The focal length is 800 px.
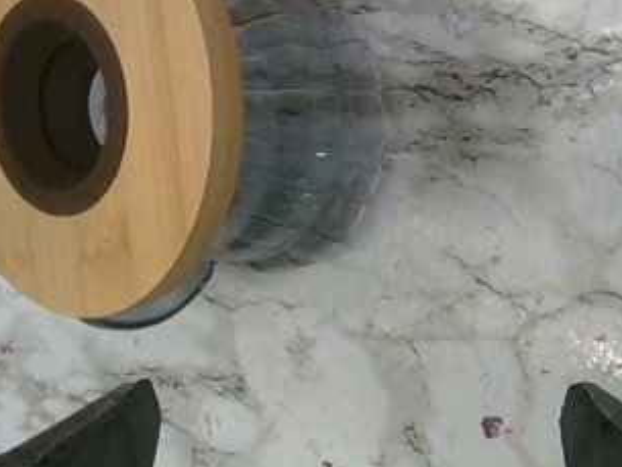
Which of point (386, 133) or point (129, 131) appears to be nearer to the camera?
point (129, 131)

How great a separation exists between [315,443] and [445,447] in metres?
0.06

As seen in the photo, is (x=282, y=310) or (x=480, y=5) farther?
(x=282, y=310)

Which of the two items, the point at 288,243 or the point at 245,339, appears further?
the point at 245,339

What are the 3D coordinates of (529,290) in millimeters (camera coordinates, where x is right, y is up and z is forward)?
(74, -19, 266)

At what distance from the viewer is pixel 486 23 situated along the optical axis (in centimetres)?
26.6

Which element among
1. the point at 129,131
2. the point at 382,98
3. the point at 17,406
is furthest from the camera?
the point at 17,406

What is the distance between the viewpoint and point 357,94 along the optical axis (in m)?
0.27

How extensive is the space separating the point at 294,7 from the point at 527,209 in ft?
0.34

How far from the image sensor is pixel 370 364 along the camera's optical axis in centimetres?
30.9

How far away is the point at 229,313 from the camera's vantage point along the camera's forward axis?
0.35 m

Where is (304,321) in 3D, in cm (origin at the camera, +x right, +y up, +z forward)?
(-0.2, -3.6, 32.6)

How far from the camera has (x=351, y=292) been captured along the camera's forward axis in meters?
0.31

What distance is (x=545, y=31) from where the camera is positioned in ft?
0.83

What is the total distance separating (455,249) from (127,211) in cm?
11.8

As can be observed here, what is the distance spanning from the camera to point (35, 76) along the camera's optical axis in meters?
0.25

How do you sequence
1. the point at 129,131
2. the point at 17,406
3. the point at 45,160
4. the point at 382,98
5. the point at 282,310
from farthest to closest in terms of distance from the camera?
1. the point at 17,406
2. the point at 282,310
3. the point at 382,98
4. the point at 45,160
5. the point at 129,131

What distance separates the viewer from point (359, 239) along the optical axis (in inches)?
12.04

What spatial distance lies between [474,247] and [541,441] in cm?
7.2

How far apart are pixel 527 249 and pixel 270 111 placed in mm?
96

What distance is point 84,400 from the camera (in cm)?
42.0

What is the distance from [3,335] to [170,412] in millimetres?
131

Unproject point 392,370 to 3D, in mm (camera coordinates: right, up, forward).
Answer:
(31, -52, 303)
